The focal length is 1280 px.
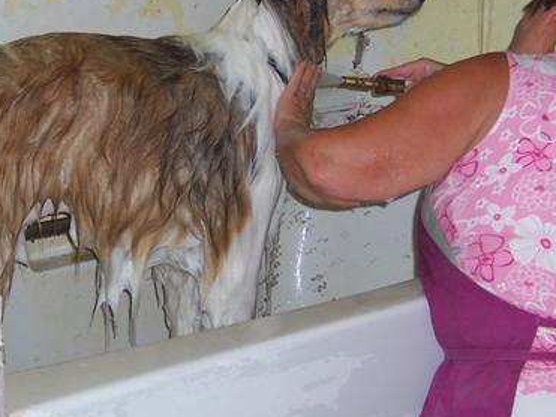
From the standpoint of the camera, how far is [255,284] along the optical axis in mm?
2656

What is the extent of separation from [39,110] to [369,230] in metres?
1.13

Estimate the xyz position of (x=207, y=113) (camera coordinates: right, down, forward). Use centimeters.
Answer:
(-14, -18, 247)

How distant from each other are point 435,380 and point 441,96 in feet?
1.56

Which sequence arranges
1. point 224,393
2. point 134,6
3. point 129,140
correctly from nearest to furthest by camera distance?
point 224,393
point 129,140
point 134,6

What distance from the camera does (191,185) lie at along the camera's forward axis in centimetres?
247

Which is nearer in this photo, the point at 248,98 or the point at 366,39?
the point at 248,98

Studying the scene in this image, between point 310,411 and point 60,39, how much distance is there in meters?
0.91

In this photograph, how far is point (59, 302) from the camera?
2784 mm

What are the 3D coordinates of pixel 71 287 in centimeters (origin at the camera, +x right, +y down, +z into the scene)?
(-45, 17, 280)

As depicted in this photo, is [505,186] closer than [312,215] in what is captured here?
Yes

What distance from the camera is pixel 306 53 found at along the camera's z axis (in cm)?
261

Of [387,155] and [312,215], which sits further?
[312,215]

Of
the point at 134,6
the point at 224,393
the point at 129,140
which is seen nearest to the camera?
the point at 224,393

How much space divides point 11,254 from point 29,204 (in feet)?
0.32

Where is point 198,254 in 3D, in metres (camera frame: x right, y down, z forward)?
(-0.16, 0.09, 2.57)

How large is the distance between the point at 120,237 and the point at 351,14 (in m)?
0.70

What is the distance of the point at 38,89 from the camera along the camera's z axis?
228 centimetres

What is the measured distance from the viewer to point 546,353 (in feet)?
5.97

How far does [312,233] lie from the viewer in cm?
321

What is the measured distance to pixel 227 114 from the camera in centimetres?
249

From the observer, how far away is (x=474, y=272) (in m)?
1.84

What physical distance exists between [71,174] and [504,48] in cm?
115
